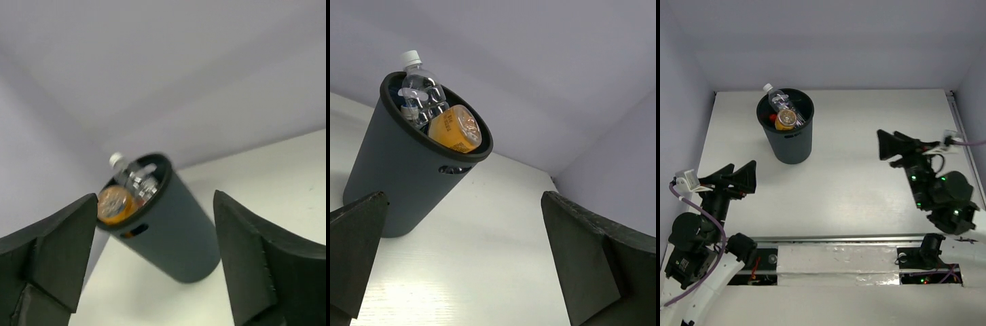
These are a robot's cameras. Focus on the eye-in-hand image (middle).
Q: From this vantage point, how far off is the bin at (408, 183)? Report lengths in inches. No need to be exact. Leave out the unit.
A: 14
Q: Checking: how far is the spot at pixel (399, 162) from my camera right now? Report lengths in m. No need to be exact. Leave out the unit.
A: 0.34
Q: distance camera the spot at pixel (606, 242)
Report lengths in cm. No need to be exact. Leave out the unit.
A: 8
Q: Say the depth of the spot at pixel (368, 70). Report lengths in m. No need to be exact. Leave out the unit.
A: 0.66
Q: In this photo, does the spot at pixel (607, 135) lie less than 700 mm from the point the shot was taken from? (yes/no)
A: no
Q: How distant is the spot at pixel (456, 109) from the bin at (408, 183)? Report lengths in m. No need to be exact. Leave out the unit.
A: 0.12
